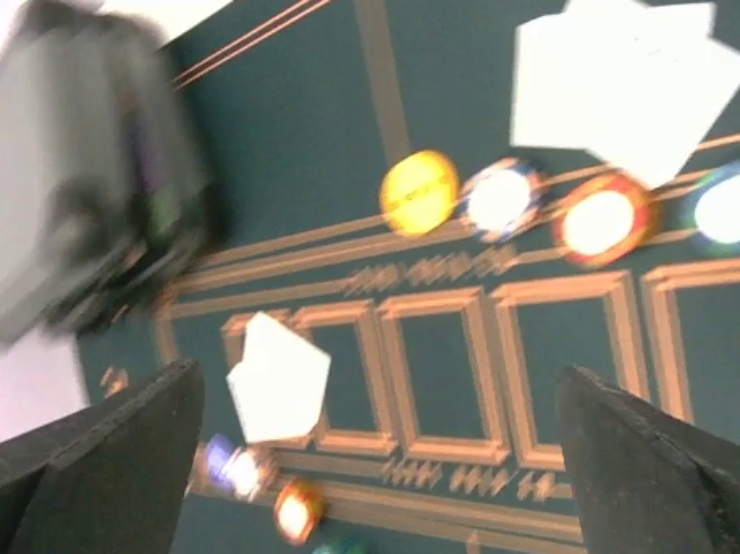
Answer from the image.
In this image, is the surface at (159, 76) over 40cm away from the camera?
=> Yes.
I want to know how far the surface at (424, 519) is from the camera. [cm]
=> 44.6cm.
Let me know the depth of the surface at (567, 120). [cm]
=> 33.2cm.
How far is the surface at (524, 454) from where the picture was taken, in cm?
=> 38.2cm.
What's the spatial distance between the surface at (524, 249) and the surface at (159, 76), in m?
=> 0.350m.
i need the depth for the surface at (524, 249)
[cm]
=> 36.1cm.
